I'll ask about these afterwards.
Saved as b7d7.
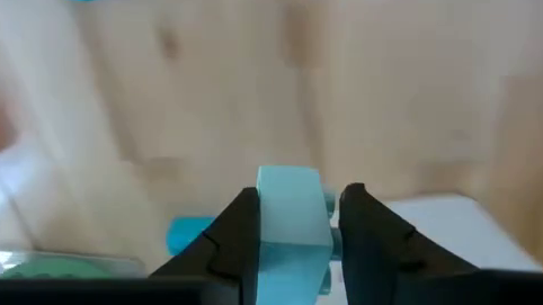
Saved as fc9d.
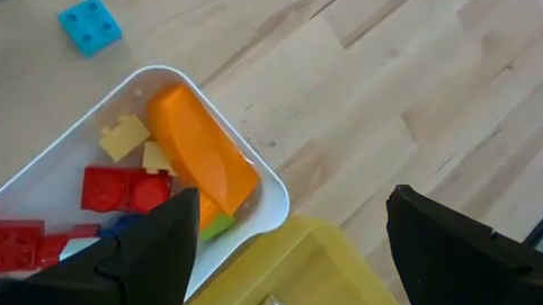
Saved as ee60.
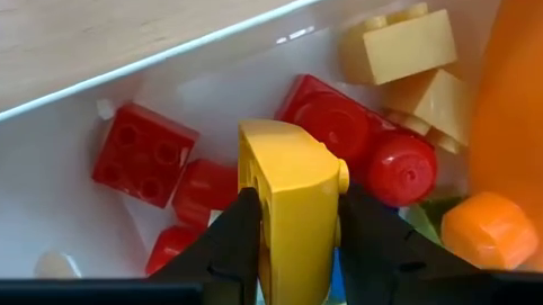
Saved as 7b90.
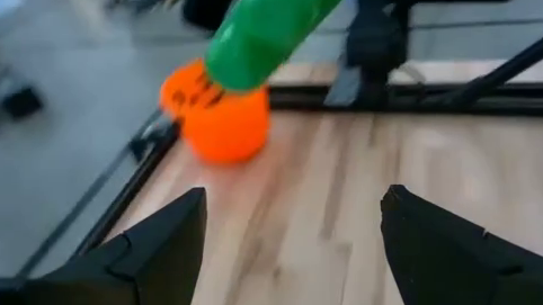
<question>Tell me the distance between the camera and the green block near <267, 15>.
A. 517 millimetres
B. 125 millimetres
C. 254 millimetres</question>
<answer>B</answer>
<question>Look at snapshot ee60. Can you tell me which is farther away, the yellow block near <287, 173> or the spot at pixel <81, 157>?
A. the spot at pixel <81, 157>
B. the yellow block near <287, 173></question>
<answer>A</answer>
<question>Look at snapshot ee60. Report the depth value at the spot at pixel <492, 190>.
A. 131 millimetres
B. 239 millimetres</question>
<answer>A</answer>
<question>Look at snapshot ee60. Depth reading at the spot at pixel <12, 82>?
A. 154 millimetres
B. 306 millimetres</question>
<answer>A</answer>
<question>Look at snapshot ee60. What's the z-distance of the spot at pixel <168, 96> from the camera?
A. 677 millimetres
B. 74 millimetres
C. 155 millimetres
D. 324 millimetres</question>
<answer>C</answer>
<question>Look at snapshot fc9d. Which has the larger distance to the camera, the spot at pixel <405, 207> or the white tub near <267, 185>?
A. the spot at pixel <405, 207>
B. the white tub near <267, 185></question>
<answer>B</answer>
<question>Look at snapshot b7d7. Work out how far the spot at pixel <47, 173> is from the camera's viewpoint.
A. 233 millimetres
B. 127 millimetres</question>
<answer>A</answer>
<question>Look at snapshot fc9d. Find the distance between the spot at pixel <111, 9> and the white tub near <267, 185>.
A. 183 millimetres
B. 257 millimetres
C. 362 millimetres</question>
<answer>A</answer>
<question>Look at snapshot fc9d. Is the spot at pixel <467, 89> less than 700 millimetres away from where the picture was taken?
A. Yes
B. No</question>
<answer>A</answer>
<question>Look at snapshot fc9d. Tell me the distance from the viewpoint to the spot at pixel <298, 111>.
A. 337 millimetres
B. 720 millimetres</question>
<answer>A</answer>
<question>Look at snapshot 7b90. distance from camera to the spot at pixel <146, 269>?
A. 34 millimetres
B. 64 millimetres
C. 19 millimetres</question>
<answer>B</answer>
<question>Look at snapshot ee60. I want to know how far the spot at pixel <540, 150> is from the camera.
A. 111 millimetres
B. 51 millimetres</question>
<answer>A</answer>
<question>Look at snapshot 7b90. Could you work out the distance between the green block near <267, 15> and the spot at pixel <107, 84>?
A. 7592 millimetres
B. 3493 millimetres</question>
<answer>B</answer>
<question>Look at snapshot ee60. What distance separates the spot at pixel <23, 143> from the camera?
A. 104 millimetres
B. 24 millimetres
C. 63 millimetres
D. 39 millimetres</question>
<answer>A</answer>
